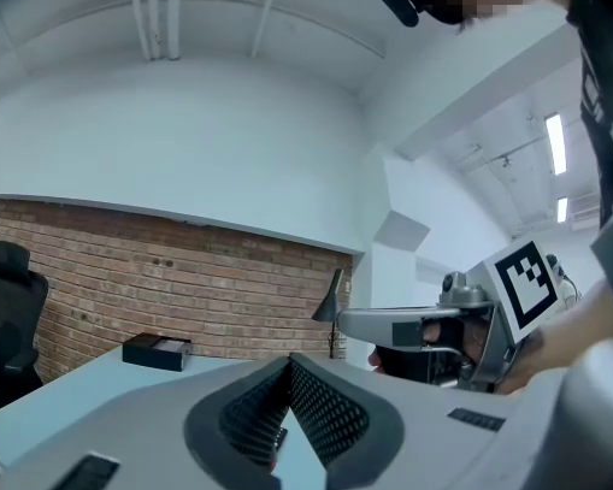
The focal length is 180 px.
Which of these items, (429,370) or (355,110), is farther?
(355,110)

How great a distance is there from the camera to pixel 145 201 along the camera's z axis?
24.98 inches

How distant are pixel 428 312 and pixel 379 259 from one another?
968 mm

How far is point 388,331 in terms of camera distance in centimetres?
12.4

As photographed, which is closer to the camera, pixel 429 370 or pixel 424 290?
pixel 429 370

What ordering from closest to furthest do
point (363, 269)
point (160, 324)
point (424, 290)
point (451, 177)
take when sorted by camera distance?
point (160, 324) < point (363, 269) < point (424, 290) < point (451, 177)

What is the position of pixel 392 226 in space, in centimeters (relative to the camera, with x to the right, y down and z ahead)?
(49.2, -11.0, 100.8)

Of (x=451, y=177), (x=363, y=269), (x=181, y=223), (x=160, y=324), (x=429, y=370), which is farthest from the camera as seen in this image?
(x=451, y=177)

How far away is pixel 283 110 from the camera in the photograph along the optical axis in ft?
3.629

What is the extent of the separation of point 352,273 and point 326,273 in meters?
0.183

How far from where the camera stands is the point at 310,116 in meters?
1.194

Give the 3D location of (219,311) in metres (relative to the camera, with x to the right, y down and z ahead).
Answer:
(-0.418, 0.316, 0.775)

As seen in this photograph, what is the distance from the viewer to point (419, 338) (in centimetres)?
11.1

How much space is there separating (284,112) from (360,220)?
88.9 centimetres

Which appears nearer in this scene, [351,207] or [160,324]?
[160,324]

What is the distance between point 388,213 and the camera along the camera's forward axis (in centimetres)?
95.0

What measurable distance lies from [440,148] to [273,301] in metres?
2.847

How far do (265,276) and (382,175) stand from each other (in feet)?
2.948

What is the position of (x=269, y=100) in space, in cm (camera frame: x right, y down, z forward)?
(-23.6, -101.1, 108.3)

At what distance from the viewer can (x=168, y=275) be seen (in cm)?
71.5

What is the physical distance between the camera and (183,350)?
21.24 inches

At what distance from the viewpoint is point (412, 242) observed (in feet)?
3.661

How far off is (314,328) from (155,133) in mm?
1401
